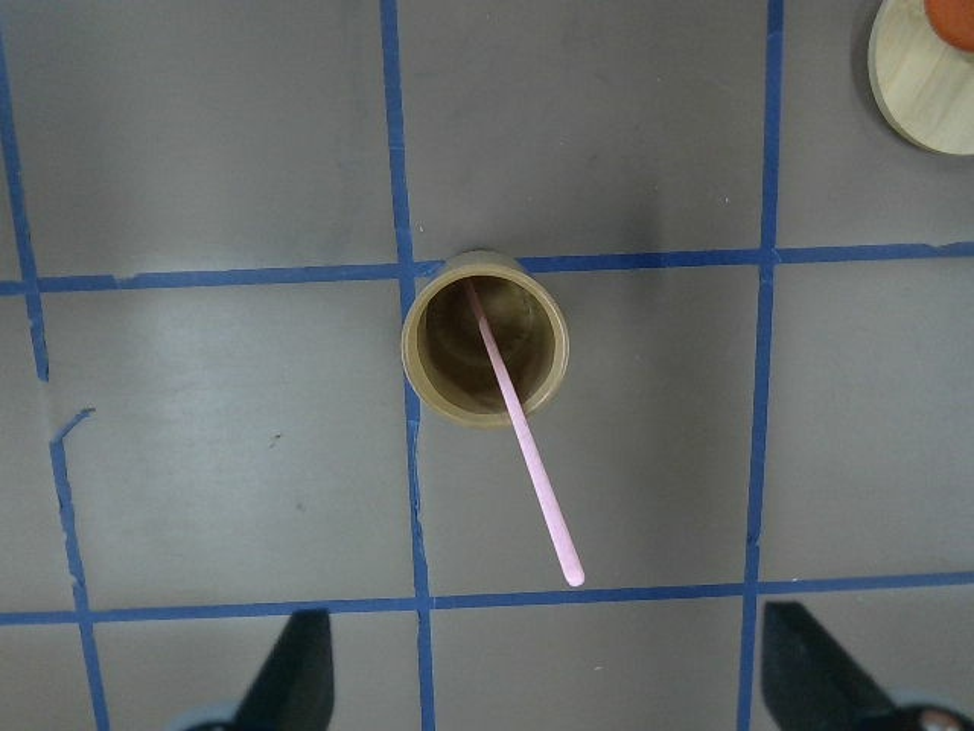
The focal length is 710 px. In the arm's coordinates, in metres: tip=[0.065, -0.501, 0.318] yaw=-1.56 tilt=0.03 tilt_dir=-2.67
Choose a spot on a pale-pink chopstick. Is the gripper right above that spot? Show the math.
Pale-pink chopstick: pixel (559, 533)
Going straight down, the gripper lands at: (508, 423)
Error right in the picture ≈ 0.016 m
Error up in the picture ≈ -0.022 m
Picture right, in the arm's axes = (cos(yaw), sin(yaw)) = (cos(-1.56), sin(-1.56)) = (0.011, -1.000)
Picture up, in the arm's axes = (-sin(yaw), cos(yaw)) = (1.000, 0.011)
Move = error right * picture right + error up * picture up = 0.016 * (0.011, -1.000) + (-0.022) * (1.000, 0.011) = (-0.022, -0.016) m
New position = tip + move = (0.065, -0.501) + (-0.022, -0.016) = (0.043, -0.517) m
Distance to move = sqrt((-0.022)^2 + (-0.016)^2) = 0.027 m
Lined up (within 0.02 m)? 0.027 >= 0.02, so no
